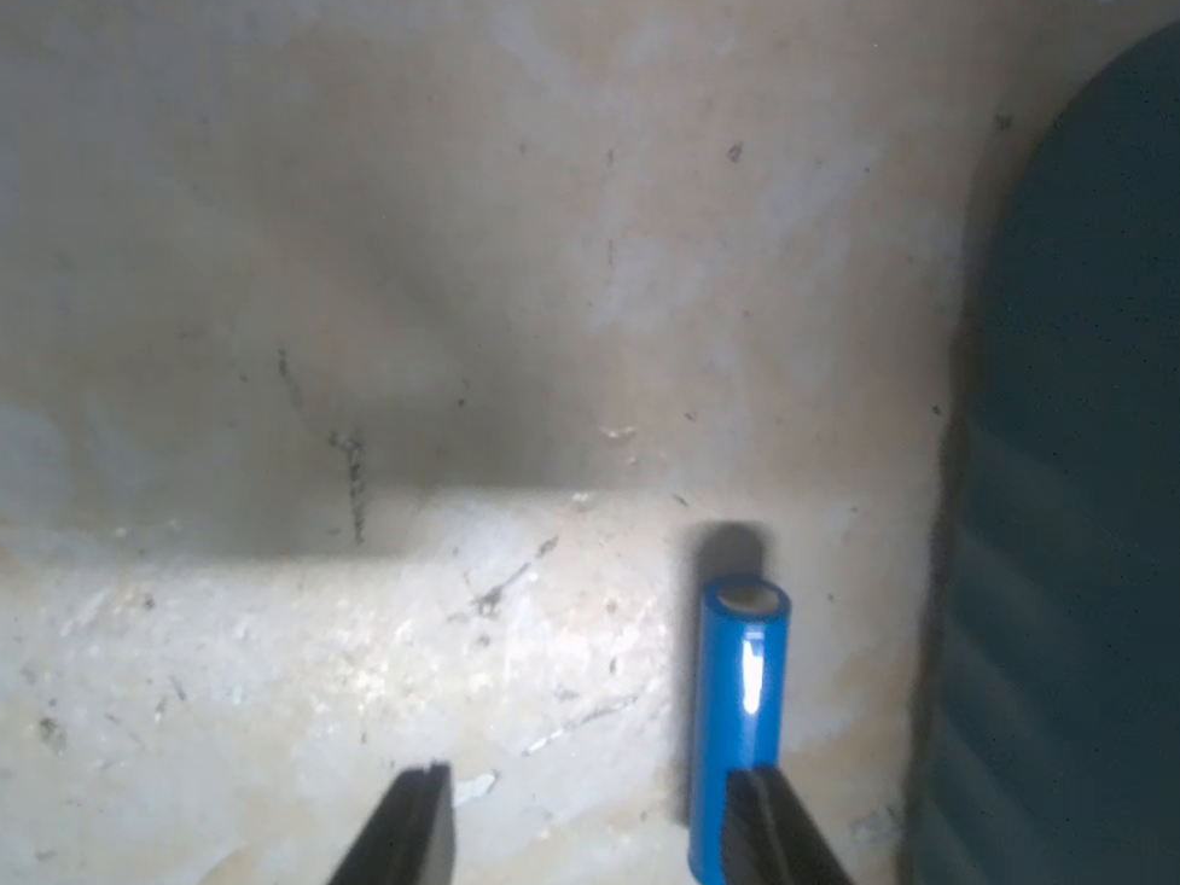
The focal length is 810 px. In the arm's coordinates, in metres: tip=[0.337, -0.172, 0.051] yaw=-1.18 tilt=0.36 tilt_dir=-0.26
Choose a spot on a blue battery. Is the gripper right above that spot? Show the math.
Blue battery: pixel (747, 607)
Going straight down, the gripper lands at: (565, 637)
Offset right in the picture ≈ 0.027 m
Offset up in the picture ≈ 0.006 m
Picture right, in the arm's axes = (cos(yaw), sin(yaw)) = (cos(-1.18), sin(-1.18)) = (0.381, -0.925)
Picture up, in the arm's axes = (-sin(yaw), cos(yaw)) = (0.925, 0.381)
Move = offset right × picture right + offset up × picture up = 0.027 × (0.381, -0.925) + 0.006 × (0.925, 0.381) = (0.016, -0.023) m
Goal = tip + move = (0.337, -0.172) + (0.016, -0.023) = (0.353, -0.195) m
Length of the move = √(0.016² + (-0.023)²) = 0.028 m
Lined up (within 0.02 m)? 0.028 ≥ 0.02, so no
